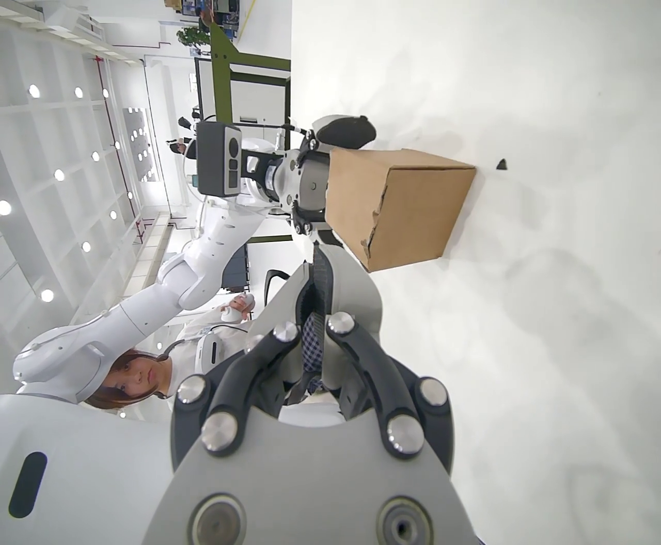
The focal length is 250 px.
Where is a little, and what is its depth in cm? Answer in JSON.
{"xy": [380, 216], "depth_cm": 16.8}
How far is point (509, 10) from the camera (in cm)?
13.4
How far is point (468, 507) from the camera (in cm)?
21.8
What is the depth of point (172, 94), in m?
5.117
